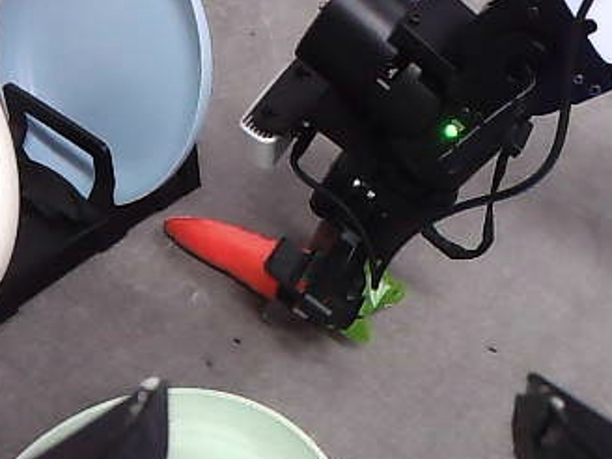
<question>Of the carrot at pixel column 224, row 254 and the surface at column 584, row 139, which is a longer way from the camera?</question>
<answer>surface at column 584, row 139</answer>
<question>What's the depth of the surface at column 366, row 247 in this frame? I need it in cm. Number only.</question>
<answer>48.0</answer>
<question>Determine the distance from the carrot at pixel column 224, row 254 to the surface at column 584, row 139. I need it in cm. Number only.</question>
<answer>32.0</answer>
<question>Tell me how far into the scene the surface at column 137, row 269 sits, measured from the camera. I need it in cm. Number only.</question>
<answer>58.7</answer>
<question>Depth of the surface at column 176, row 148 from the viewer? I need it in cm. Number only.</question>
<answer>56.7</answer>
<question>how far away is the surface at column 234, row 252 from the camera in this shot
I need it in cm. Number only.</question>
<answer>56.7</answer>
